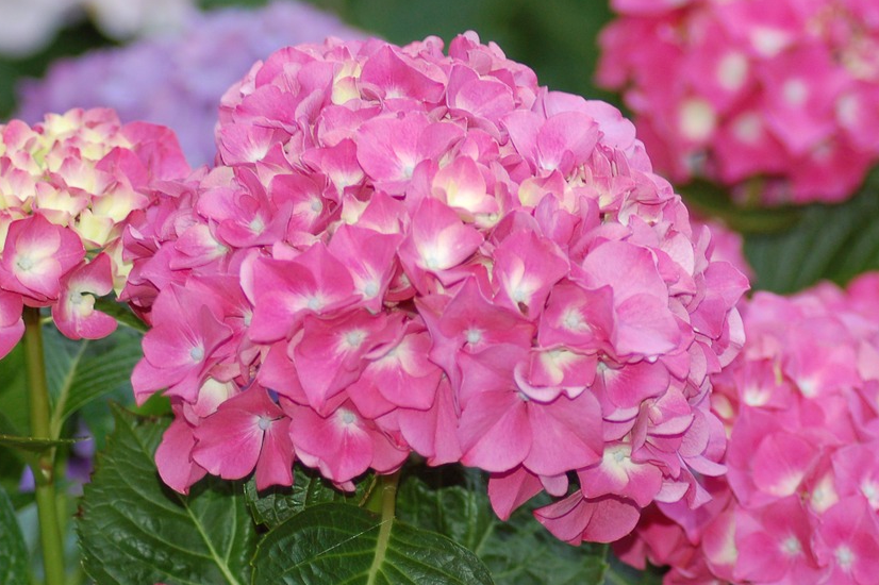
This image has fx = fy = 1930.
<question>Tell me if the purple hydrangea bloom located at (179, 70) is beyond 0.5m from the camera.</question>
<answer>Yes.</answer>
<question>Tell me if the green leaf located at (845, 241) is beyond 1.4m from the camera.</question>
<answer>No.</answer>
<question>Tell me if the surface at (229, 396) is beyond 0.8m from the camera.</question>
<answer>No.</answer>
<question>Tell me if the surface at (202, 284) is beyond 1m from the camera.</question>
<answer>No.</answer>
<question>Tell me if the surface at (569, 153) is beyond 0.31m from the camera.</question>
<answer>Yes.</answer>
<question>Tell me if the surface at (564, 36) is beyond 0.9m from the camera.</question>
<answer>Yes.</answer>
